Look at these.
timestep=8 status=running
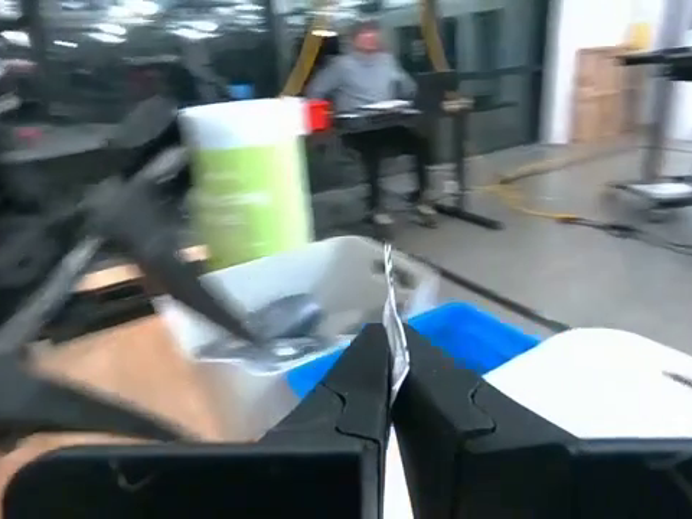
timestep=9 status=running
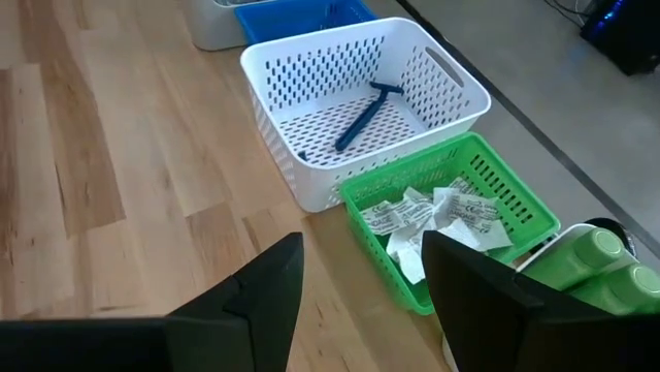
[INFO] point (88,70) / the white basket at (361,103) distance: 0.31 metres
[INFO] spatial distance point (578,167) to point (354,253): 1.81 metres
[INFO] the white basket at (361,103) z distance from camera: 0.39 metres
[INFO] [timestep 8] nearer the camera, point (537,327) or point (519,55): point (537,327)
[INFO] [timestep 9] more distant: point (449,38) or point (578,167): point (449,38)
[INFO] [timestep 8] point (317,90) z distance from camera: 2.86 metres
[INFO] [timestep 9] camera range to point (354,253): 0.30 metres
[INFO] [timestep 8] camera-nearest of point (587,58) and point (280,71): point (280,71)
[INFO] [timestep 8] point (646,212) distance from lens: 3.13 metres
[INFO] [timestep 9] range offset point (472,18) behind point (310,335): 2.02 metres
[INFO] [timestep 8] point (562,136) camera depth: 4.83 metres
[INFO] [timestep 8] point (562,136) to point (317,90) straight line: 3.14 metres
